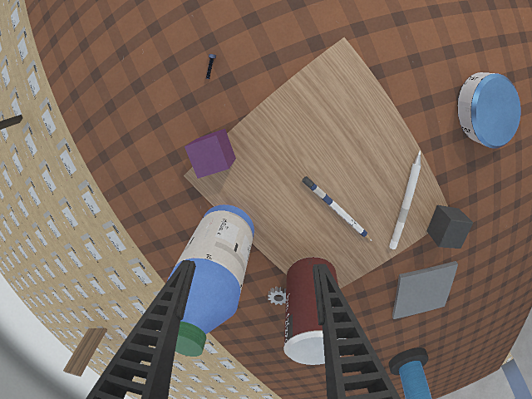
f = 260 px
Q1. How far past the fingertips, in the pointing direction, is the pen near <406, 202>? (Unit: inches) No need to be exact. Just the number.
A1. 5

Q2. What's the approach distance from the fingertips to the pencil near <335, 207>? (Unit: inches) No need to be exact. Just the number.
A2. 5

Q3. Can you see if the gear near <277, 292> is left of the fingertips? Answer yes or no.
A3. No.

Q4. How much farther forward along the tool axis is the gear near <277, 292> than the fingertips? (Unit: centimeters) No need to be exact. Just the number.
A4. 11

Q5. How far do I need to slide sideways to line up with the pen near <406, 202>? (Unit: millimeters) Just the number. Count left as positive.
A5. -164

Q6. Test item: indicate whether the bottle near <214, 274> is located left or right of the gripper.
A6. left

